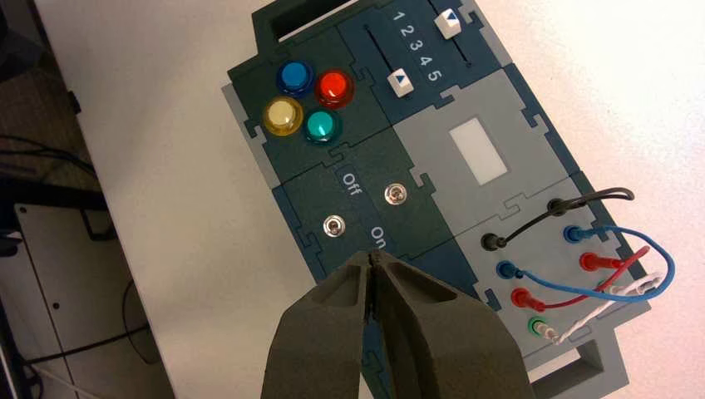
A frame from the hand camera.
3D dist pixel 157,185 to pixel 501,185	34.7 cm
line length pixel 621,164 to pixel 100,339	65.4 cm
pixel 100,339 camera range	47.1 cm
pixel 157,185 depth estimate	38.5 cm
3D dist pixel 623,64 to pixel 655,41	3.8 cm
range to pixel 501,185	26.5 cm
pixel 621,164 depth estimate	34.0 cm
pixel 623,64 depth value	34.9 cm
